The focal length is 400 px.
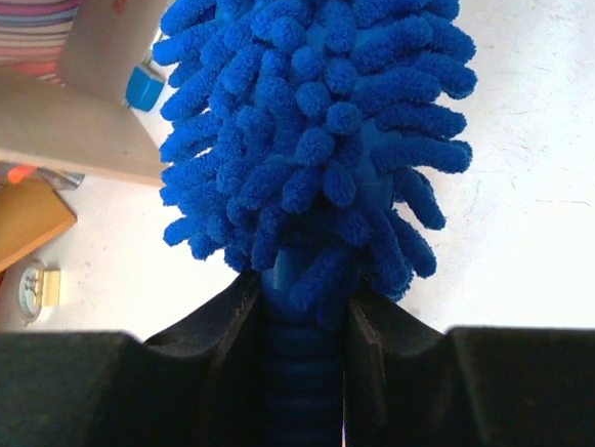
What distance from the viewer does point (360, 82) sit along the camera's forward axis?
10.0 centimetres

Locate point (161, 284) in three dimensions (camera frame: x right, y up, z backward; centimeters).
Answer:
(-15.7, -7.0, -46.8)

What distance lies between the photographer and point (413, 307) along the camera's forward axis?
0.986 ft

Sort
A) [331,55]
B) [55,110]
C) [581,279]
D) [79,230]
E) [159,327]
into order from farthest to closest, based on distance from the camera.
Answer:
[79,230] → [159,327] → [55,110] → [581,279] → [331,55]

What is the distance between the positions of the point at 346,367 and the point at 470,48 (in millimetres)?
93

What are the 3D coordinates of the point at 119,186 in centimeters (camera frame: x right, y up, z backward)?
(-23.4, 4.9, -53.0)

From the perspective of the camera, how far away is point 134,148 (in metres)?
0.45

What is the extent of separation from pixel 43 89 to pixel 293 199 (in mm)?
444

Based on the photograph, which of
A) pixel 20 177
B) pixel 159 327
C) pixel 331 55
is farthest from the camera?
pixel 20 177

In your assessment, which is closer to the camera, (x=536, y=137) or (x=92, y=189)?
(x=536, y=137)

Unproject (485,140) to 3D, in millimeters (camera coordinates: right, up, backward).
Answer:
(133, 58, -278)

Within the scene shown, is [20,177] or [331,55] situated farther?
[20,177]

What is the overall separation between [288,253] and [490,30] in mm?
268

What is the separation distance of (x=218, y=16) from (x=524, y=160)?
0.23 meters

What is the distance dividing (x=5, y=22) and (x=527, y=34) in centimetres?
66.2

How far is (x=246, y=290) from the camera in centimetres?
11.0

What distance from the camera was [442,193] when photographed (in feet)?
0.96

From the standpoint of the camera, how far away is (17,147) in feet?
1.08

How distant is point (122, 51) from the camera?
1.724 feet

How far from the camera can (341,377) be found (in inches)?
4.37

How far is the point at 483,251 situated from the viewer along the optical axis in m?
0.28

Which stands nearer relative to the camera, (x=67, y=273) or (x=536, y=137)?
(x=536, y=137)

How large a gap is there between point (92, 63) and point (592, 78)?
0.59m
